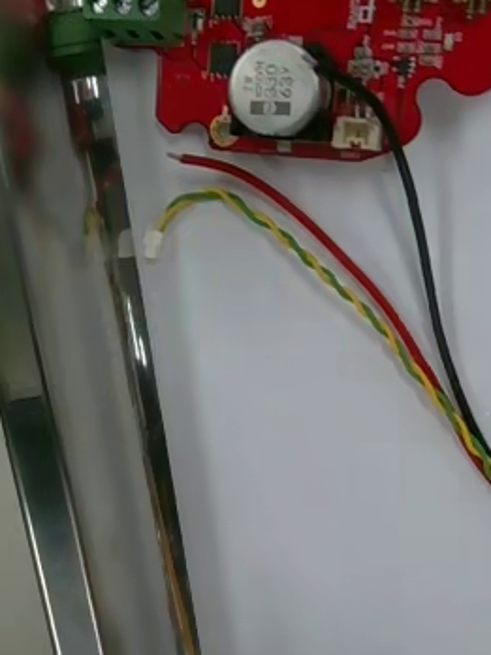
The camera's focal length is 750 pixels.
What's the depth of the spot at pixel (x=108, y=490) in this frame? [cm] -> 15.4cm
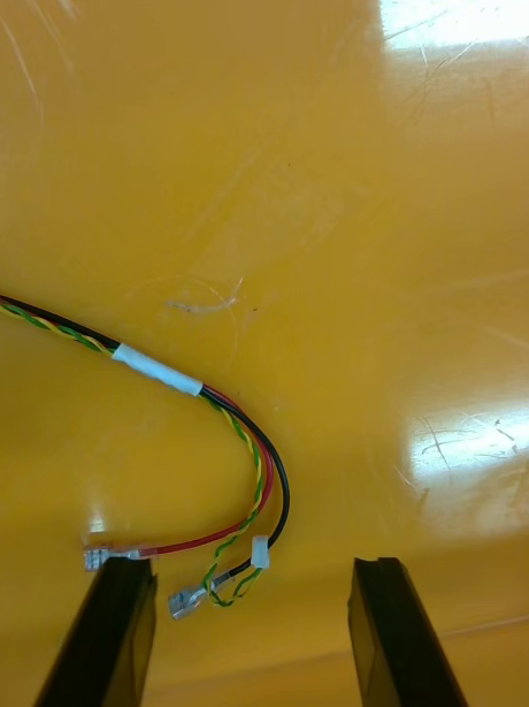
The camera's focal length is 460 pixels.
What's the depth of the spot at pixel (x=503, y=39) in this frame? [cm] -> 10.3cm
